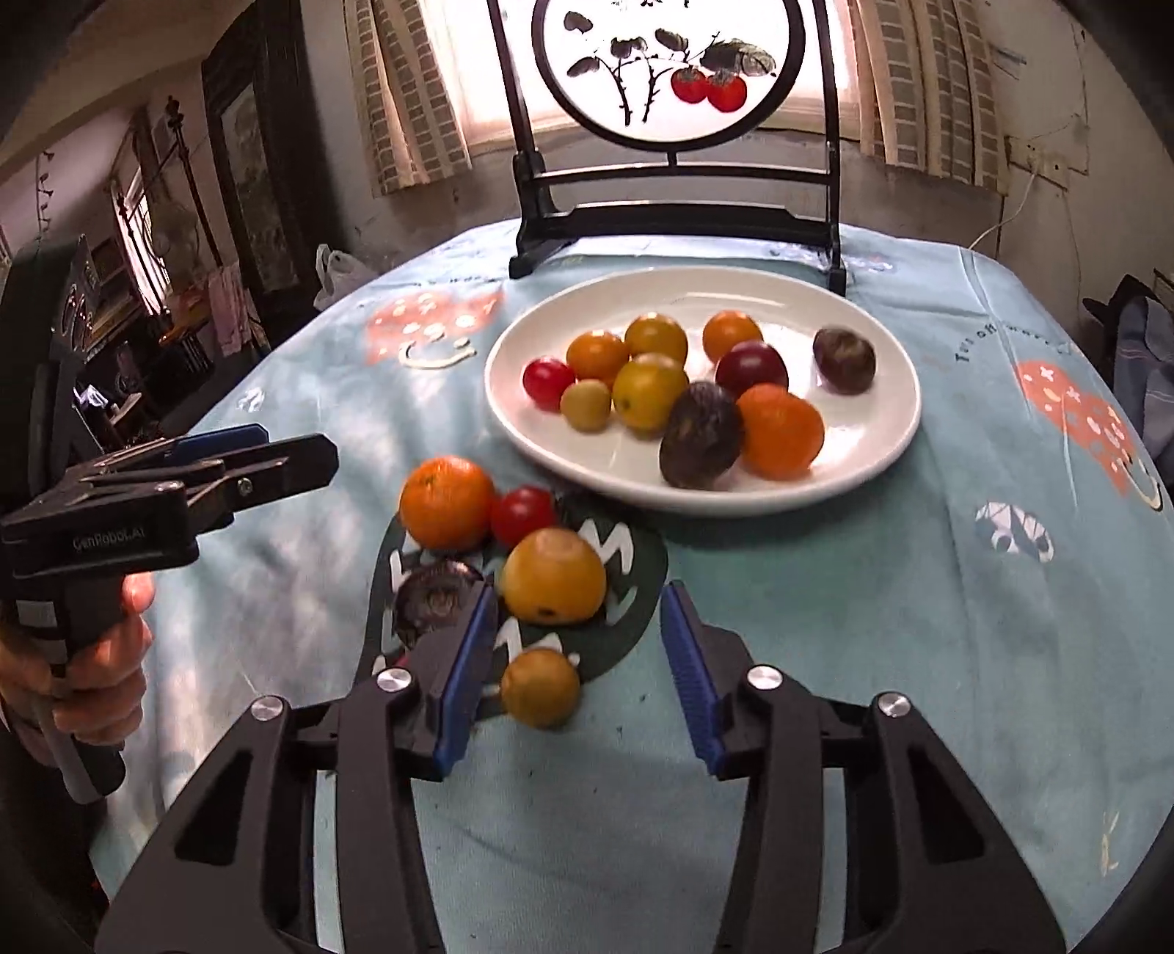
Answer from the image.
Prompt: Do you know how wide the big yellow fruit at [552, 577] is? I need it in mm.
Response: 39 millimeters

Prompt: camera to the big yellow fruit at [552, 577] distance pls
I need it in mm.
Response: 158 millimeters

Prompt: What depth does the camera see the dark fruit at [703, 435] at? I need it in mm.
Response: 181 millimeters

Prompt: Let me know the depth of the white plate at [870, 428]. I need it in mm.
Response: 203 millimeters

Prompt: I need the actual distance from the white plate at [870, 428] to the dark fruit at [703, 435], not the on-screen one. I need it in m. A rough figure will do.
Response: 0.11 meters

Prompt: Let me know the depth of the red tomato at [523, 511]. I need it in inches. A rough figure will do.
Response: 7 inches

